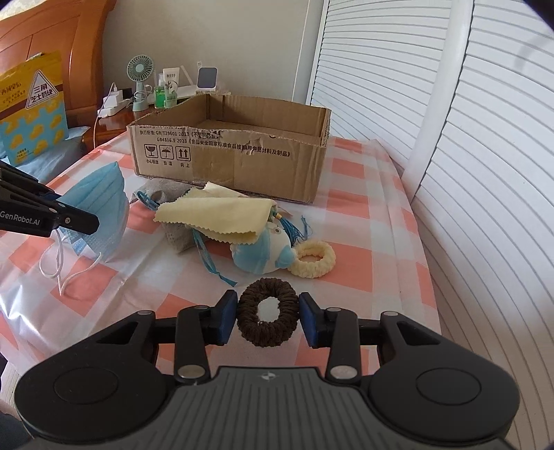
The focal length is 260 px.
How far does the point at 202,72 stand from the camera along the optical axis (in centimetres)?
70.1

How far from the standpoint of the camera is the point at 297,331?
0.589 ft

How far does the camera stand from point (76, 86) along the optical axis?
0.603 metres

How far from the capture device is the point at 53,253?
0.663 feet

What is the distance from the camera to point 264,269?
0.203 m

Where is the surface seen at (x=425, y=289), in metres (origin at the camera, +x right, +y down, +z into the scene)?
(0.155, 0.052, 0.221)

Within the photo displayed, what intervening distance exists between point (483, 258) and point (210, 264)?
340mm

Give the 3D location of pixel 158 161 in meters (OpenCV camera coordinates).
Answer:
(-0.142, -0.096, 0.299)

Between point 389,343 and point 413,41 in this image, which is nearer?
point 389,343

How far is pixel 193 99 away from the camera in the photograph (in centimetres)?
41.0

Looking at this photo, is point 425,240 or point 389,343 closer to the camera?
point 389,343

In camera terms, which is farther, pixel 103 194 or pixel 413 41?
pixel 413 41

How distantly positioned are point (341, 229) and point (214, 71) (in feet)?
2.387

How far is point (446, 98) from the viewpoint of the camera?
11.27 inches

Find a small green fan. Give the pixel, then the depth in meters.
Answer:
(139,71), 0.670 meters

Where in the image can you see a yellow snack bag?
[33, 107]

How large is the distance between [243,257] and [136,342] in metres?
0.131

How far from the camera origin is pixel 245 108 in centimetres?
46.3

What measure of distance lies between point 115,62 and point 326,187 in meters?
1.036
